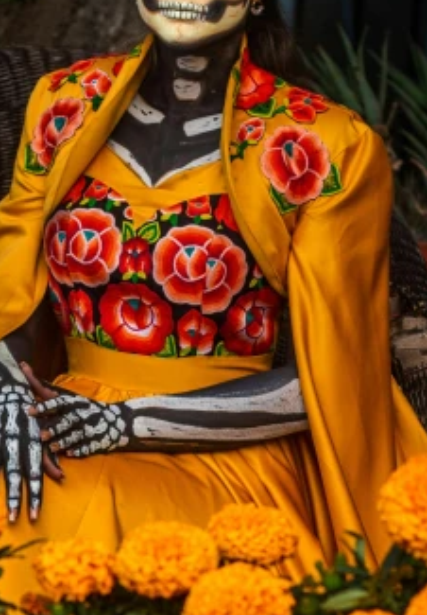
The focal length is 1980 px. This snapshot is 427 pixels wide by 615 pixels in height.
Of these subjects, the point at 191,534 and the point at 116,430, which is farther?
the point at 116,430

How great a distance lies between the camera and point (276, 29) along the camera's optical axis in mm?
3129

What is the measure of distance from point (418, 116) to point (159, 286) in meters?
2.54

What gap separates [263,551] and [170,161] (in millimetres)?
1209

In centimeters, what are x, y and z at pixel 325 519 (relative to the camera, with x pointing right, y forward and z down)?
(16, 286, 31)

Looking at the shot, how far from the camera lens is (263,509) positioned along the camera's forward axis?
190 cm

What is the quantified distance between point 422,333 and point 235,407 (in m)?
0.44

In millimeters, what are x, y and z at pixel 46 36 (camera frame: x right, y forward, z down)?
(-350, 4161, -564)

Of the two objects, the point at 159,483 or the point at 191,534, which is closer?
the point at 191,534

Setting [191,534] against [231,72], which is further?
[231,72]

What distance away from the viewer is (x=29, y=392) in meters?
2.82

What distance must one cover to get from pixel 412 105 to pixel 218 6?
2.63 m

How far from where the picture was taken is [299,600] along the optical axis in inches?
69.7

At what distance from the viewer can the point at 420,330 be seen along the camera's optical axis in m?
3.14

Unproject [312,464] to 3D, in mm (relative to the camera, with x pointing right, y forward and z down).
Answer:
(145, 2889, 229)

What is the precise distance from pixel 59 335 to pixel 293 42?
1.95ft

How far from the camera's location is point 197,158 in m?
2.95

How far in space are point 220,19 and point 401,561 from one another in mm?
1273

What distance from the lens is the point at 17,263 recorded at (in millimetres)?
3021

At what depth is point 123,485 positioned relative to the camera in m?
2.69

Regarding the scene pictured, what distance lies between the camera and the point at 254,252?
2.88 metres
